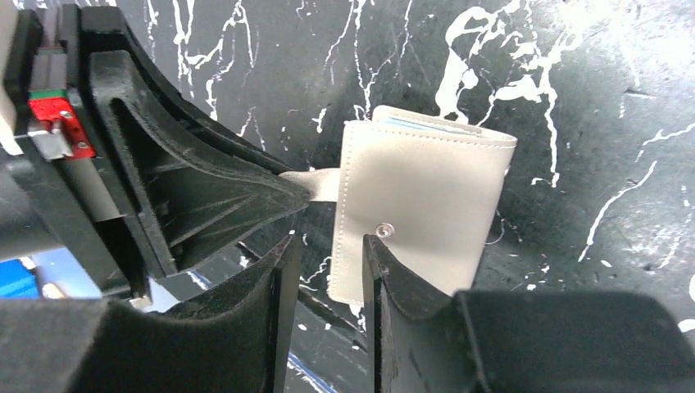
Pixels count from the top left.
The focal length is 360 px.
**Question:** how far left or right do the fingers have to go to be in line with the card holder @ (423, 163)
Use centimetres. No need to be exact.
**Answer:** right by 4

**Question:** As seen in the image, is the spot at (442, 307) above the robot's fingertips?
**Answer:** no

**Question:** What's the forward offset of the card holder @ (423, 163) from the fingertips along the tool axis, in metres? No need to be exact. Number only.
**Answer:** 0.03

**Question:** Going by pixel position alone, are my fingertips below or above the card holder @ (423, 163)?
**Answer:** below

